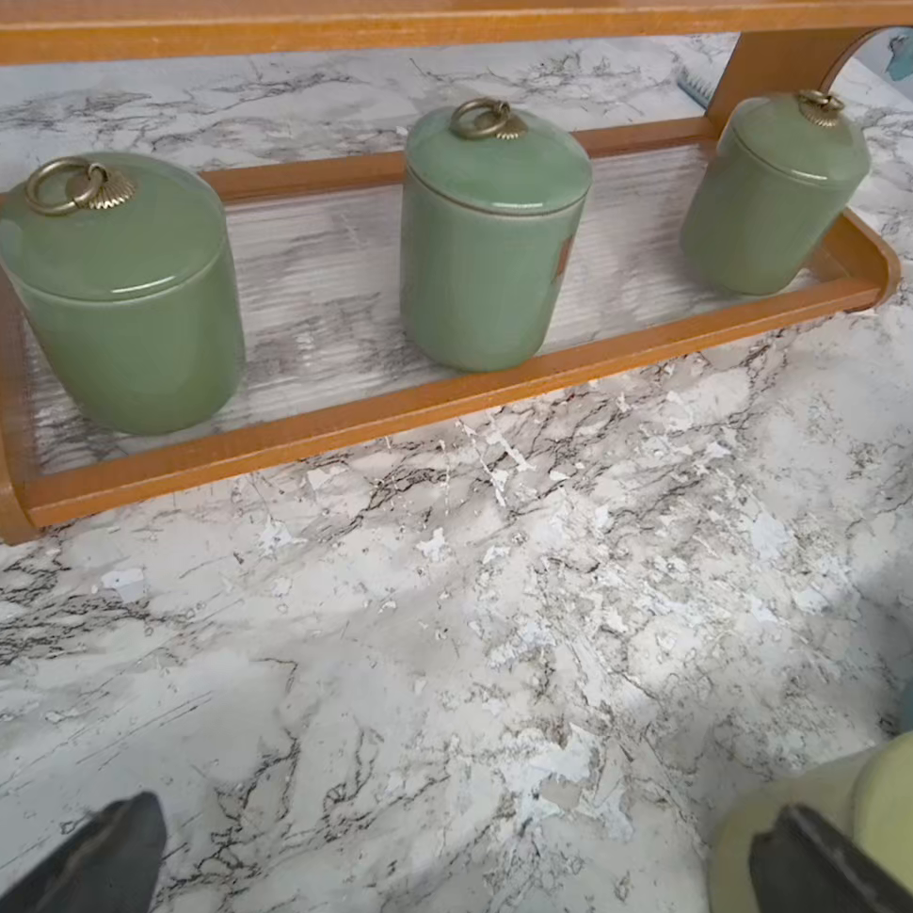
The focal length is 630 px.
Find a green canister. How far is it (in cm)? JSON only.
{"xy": [108, 232], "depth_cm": 21.2}
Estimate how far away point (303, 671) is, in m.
0.25
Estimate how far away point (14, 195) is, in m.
0.22
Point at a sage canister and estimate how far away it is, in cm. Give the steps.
Location: (792, 157)
Endpoints: (715, 152), (830, 226)
Size in pixels = √((830 - 715)² + (226 - 152)²) = 137 px
Actual size ≈ 7.3 cm
Depth = focal length · actual size / size in pixels = 630 · 7.3 / 137 = 33.6 cm
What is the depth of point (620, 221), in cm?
41.3
